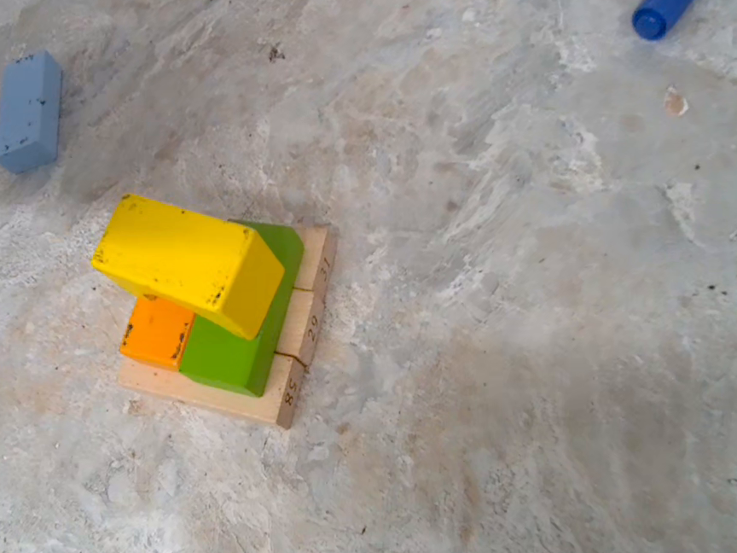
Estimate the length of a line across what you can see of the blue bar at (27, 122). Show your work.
True size ≈ 6.4 cm
Opposite edges: (25, 172), (32, 55)
Apparent size = √((32 - 25)² + (172 - 55)²) = 117 px
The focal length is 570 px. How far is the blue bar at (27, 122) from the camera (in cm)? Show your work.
Distance = focal length · true size / apparent size = 570 · 6.4 / 117 = 31.2 cm
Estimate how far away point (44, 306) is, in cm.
28.3
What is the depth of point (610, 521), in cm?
18.2
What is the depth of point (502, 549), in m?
0.190
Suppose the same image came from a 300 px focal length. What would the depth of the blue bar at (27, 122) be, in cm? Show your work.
Distance = focal length · true size / apparent size = 300 · 6.4 / 117 = 16.4 cm
